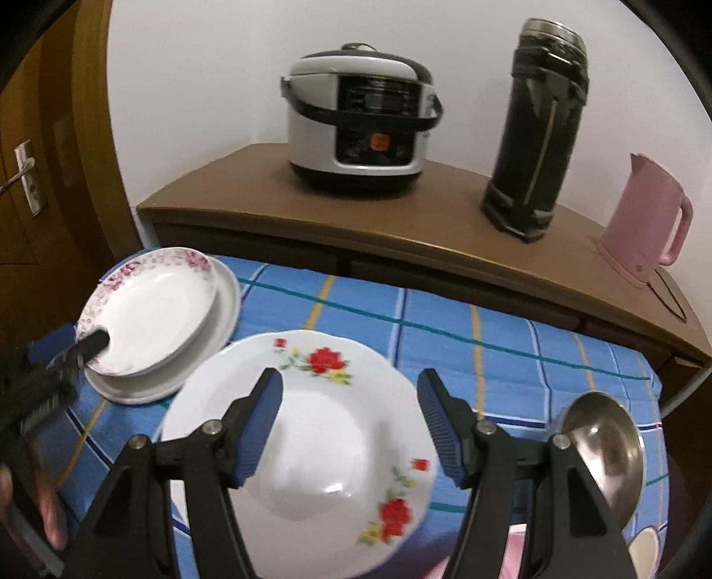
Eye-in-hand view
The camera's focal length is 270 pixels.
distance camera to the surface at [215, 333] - 236mm
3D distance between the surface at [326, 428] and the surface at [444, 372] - 112mm
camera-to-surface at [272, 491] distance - 147mm
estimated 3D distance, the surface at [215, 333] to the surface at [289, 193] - 222mm
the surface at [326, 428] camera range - 181mm
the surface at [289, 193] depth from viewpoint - 354mm
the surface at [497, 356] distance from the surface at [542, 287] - 116mm
